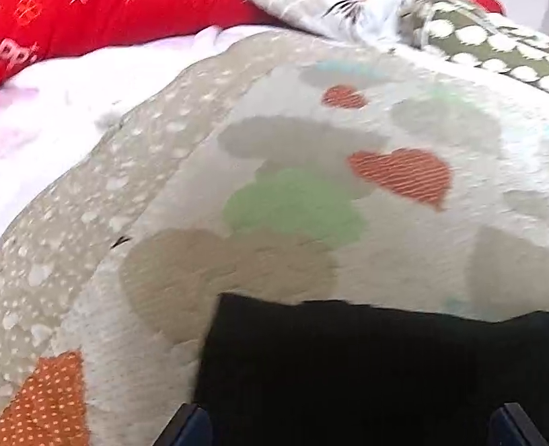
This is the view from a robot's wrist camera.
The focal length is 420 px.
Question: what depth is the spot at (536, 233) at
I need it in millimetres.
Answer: Maybe 281 mm.

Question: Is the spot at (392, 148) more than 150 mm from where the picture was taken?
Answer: yes

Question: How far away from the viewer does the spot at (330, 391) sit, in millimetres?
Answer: Approximately 147 mm.

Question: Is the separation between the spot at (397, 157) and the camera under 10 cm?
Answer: no

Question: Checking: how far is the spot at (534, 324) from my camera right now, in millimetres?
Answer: Roughly 183 mm.

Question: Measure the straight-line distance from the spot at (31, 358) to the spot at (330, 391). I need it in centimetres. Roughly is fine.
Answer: Somewhere around 16 cm.

